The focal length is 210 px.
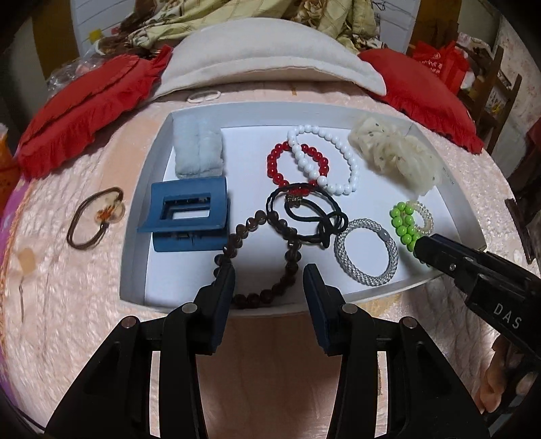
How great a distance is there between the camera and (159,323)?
71 millimetres

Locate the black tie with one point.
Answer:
(306, 216)

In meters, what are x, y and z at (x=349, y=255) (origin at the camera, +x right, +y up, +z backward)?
(0.064, -0.027, -0.153)

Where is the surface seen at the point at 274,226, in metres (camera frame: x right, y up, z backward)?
(0.005, -0.004, -0.162)

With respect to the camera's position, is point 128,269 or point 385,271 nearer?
point 128,269

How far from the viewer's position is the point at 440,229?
0.173 m

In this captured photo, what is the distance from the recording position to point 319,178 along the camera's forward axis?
178 mm

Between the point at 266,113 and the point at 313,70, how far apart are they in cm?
13.1

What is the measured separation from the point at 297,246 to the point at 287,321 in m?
0.056

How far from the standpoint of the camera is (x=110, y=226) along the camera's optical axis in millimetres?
157

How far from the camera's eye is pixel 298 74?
269 mm

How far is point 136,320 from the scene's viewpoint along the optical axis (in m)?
0.066

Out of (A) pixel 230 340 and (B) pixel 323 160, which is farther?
(B) pixel 323 160

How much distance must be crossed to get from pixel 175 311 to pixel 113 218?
0.143m

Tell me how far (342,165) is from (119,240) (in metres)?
0.230

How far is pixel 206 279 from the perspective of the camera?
0.141 meters

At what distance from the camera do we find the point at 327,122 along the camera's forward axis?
235 mm
